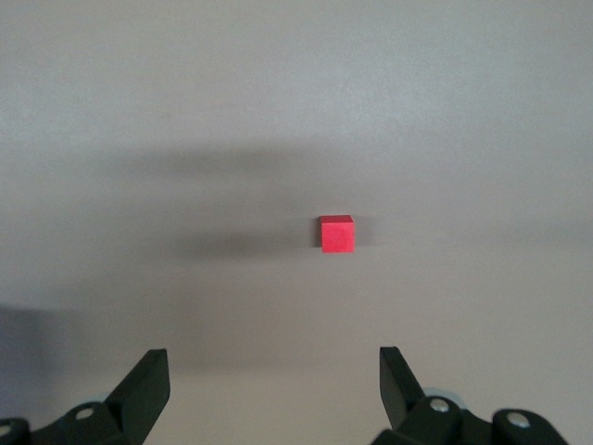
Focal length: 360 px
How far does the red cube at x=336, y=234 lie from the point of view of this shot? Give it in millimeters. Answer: about 396 mm
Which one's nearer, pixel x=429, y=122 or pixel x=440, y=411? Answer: pixel x=440, y=411
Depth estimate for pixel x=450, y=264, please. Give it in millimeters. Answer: about 435 mm
